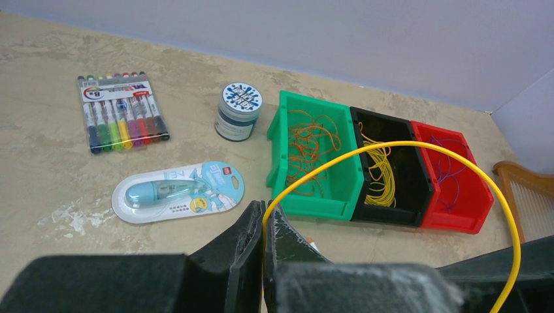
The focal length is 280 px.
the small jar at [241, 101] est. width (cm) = 5.8
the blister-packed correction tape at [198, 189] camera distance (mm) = 378
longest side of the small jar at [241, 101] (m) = 0.089
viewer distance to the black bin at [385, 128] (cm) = 49.8
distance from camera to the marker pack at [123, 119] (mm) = 399
